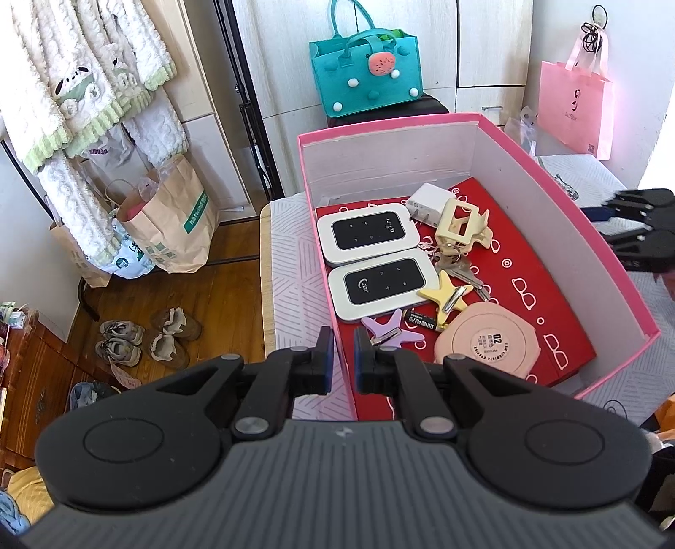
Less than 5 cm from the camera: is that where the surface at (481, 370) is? No.
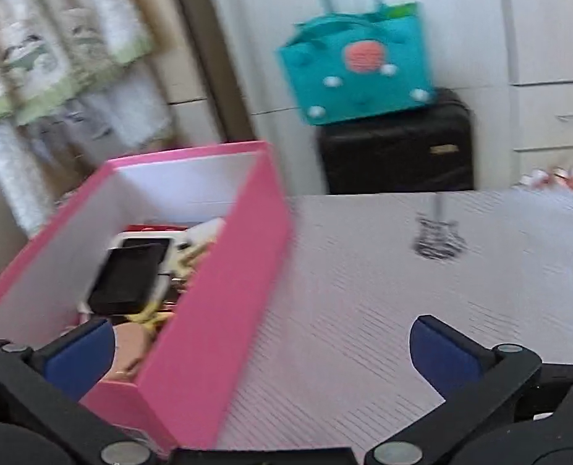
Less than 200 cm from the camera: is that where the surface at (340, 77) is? Yes.
